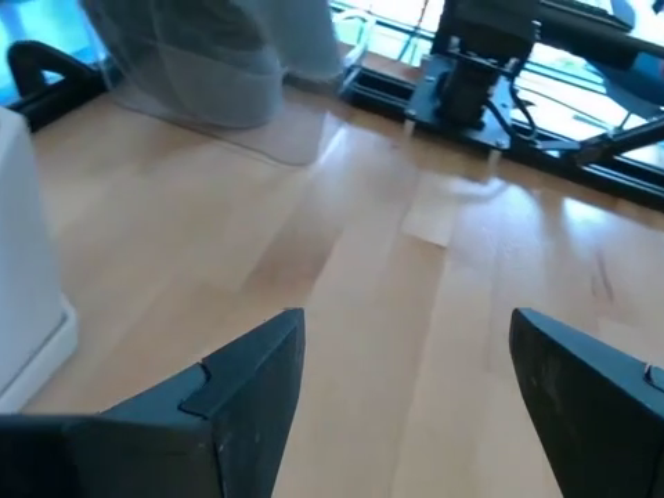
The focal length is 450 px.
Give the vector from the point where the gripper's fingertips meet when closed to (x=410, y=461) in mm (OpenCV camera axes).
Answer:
(28, 107, 155)

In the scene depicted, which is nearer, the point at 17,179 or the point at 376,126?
the point at 17,179

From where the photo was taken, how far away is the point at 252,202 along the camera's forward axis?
15.75 inches

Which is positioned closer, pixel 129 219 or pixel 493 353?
pixel 493 353

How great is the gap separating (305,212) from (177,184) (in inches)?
4.43

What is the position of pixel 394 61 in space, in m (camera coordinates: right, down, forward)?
(0.091, -0.267, 0.632)

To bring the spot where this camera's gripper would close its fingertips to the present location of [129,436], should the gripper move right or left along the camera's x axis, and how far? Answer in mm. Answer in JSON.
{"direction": "left", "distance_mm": 38}

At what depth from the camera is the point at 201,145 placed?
444mm

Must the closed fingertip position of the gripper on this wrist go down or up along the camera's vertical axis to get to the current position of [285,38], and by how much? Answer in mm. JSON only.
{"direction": "up", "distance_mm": 186}

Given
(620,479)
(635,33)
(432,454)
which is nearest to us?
(620,479)

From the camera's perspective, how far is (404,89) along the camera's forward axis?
1.854 feet

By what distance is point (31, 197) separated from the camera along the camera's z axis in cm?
21.9

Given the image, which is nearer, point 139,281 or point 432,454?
point 432,454

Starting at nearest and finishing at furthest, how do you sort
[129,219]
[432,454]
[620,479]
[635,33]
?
[620,479] → [432,454] → [129,219] → [635,33]

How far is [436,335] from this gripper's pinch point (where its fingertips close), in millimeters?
233

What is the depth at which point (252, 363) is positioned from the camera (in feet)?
0.247

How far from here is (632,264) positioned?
16.60 inches

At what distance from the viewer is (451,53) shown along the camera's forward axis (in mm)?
483

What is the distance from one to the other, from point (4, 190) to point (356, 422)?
0.215m

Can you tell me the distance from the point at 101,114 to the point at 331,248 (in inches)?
10.70

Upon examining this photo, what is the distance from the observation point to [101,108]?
1.512 feet

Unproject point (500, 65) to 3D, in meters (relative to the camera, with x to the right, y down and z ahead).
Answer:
(0.182, -0.199, 0.470)

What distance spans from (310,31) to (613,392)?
1.155 feet

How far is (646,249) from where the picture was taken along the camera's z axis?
1.453 ft

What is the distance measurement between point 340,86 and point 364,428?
0.416 m

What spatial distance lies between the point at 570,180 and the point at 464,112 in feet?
0.494

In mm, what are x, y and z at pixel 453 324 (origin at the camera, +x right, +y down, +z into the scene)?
(94, 58, 339)
